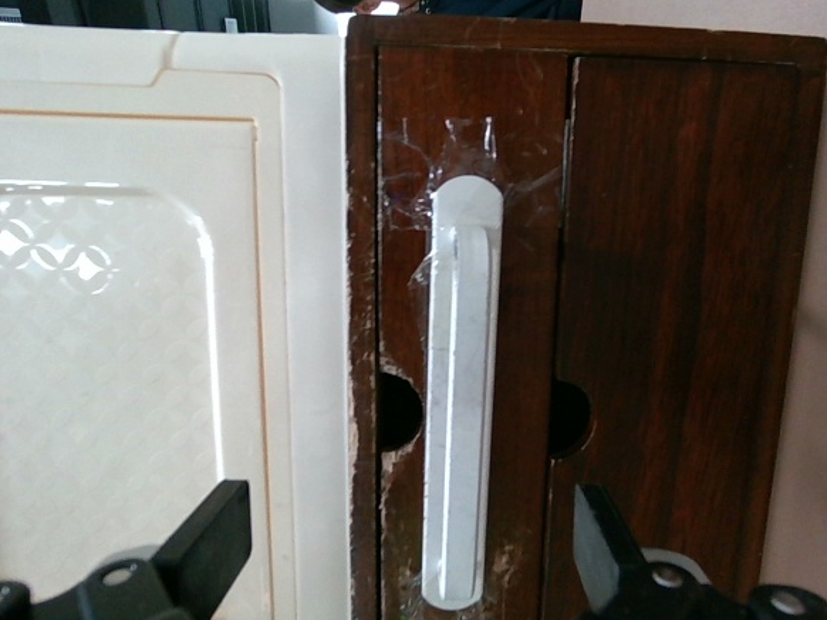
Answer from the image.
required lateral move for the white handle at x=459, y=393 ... Right
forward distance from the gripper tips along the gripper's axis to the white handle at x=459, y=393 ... 2.3 in
